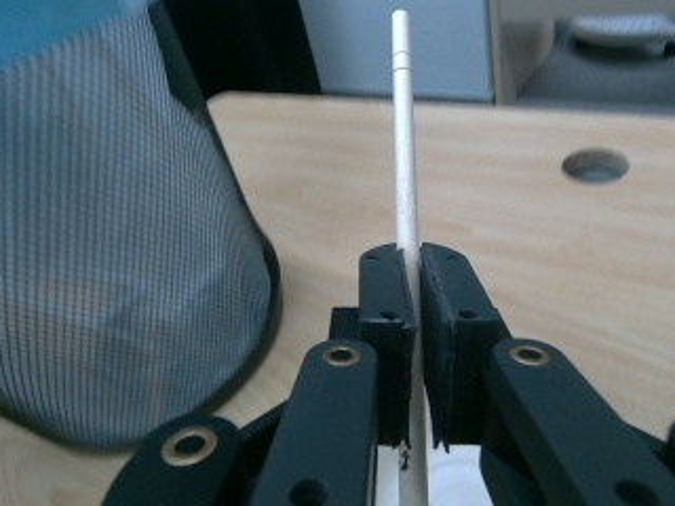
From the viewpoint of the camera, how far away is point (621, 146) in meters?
0.375

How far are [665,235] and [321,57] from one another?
5.869 feet

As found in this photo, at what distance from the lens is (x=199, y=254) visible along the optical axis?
0.877ft

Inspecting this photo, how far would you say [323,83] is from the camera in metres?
1.961

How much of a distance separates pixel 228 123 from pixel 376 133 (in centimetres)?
23.9

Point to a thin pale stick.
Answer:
(406, 148)

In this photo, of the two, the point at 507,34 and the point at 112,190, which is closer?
the point at 112,190

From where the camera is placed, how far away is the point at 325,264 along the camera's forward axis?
369 millimetres

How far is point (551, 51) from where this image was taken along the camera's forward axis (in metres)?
1.852

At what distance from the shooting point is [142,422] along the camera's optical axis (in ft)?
0.915

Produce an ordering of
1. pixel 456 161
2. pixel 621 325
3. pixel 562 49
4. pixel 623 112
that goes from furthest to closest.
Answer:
pixel 562 49, pixel 623 112, pixel 456 161, pixel 621 325

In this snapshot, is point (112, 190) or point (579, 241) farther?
point (579, 241)

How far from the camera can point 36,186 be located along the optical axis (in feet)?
0.625

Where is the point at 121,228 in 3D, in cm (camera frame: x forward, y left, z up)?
(22.8, 10.4, 1.2)

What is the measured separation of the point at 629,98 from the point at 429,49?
0.694 meters

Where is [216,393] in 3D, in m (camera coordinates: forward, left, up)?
(0.291, 0.075, -0.088)

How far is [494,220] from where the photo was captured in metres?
0.353

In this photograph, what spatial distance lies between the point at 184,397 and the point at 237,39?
5.024ft
